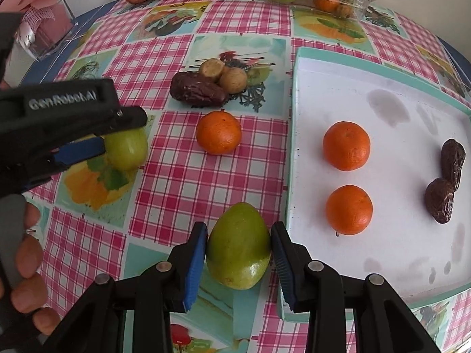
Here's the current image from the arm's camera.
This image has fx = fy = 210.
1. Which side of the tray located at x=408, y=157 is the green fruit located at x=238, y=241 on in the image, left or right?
left
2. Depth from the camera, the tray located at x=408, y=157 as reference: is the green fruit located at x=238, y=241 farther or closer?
closer
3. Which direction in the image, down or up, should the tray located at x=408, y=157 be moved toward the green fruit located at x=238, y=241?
down
